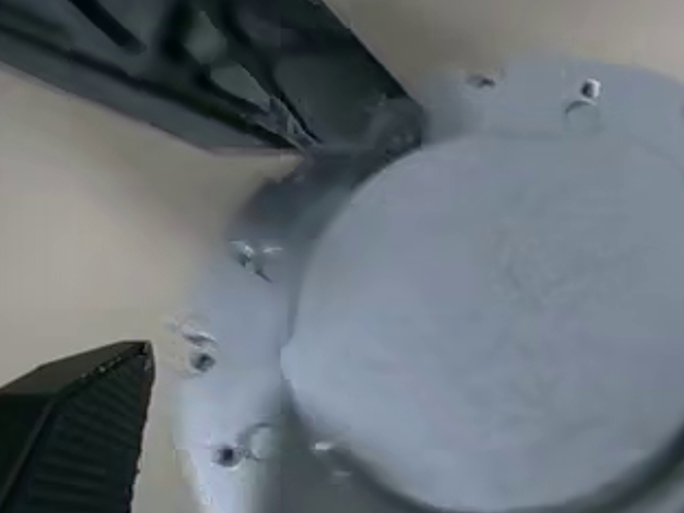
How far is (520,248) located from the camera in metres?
0.11

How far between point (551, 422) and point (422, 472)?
0.053 feet

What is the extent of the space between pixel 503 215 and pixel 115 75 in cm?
5.4

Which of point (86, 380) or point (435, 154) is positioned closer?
point (86, 380)

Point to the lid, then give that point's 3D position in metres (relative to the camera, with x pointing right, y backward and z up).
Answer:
(518, 354), at (0.021, -0.104, -0.012)

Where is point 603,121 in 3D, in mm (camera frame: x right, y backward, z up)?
(37, -123, 19)

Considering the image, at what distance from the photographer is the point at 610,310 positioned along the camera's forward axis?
10.4 cm

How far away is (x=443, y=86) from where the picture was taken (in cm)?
13.4

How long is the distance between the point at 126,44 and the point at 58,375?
46mm

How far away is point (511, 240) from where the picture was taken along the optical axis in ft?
0.36

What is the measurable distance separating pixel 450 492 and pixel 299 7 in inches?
2.41

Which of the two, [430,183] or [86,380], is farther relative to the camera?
[430,183]

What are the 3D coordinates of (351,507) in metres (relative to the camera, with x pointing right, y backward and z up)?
(0.001, -0.105, -0.031)

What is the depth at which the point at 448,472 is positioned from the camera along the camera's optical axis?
3.95 inches

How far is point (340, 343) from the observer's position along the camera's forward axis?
111 mm

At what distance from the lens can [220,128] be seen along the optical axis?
4.67 inches

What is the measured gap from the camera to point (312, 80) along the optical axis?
0.374 ft
